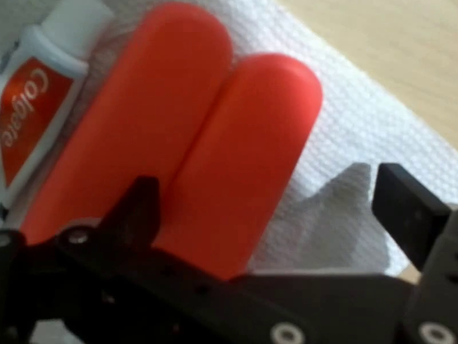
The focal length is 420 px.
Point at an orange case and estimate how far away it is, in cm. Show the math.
Pixel: (228, 160)
Edges: (196, 138), (287, 184)
Span in pixels = sqrt((287 - 196)^2 + (184 - 138)^2) = 102 px
Actual span ≈ 3.8 cm
Depth = focal length * actual span / span in pixels = 420 * 3.8 / 102 = 15.6 cm
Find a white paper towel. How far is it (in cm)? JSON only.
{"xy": [349, 120], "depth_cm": 17.7}
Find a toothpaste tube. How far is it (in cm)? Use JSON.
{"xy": [16, 120], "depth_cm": 15.9}
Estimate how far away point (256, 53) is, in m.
0.165
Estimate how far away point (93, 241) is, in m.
0.108
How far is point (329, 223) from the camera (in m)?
0.189
